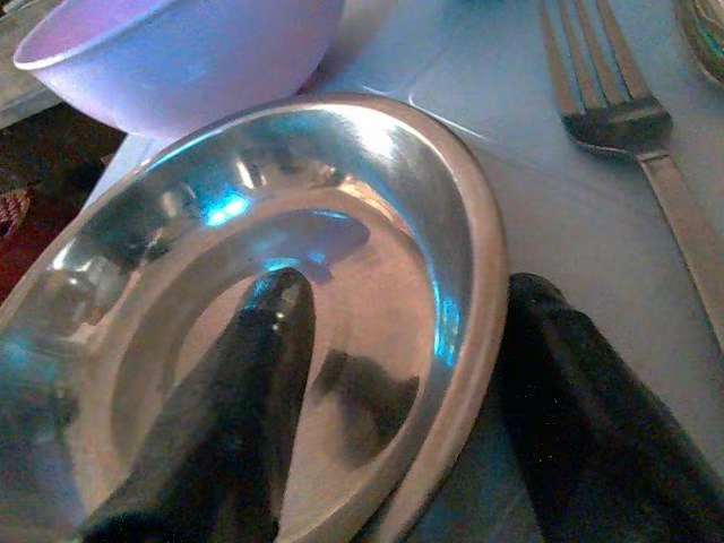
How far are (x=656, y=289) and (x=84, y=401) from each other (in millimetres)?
160

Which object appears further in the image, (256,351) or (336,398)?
(336,398)

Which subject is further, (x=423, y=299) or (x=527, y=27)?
(x=527, y=27)

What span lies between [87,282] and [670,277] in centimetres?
17.3

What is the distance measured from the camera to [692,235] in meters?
0.089

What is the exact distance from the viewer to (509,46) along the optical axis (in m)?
0.156

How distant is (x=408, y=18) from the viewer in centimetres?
20.0

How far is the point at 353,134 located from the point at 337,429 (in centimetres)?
8.4

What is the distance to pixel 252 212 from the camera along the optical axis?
167mm

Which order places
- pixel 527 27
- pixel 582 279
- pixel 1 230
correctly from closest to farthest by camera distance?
pixel 582 279 < pixel 527 27 < pixel 1 230

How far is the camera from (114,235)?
0.165 metres

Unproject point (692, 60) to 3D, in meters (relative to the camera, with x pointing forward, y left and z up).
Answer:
(0.116, -0.084, 0.052)

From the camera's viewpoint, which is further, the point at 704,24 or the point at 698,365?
the point at 704,24

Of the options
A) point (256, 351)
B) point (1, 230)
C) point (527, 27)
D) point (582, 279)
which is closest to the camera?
point (256, 351)

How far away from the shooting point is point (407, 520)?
2.45 inches

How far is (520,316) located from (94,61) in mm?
152

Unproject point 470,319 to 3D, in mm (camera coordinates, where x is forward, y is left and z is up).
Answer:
(72, -17, -9)

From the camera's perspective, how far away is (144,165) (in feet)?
0.544

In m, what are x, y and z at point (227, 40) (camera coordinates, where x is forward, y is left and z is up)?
(0.149, 0.044, 0.073)

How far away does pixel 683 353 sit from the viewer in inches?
3.15

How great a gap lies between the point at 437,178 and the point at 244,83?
0.088m

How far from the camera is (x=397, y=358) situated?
0.363 ft
